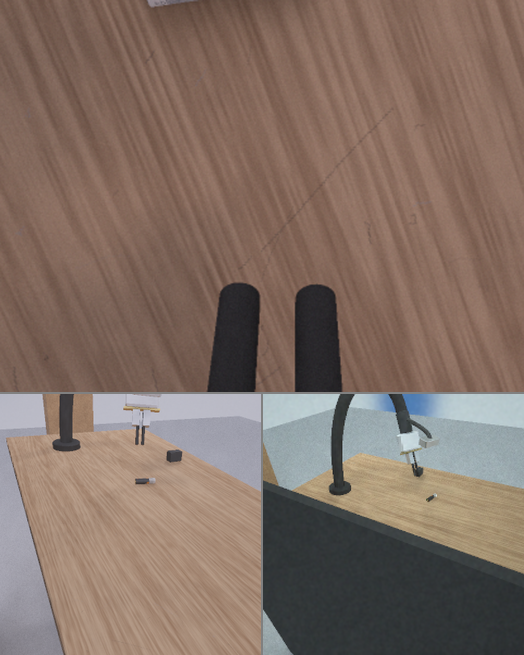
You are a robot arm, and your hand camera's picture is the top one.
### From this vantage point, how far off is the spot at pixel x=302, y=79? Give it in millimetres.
199 millimetres.

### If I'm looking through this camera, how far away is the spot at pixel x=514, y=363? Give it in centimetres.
21.8 centimetres, roughly.

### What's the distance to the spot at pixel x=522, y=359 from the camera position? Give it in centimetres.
I'd estimate 21.8 centimetres.

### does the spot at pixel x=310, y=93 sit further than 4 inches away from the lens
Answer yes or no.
yes

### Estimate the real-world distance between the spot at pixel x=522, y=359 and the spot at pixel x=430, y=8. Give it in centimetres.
It comes to 12.2 centimetres.

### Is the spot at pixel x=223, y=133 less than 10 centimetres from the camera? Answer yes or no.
no

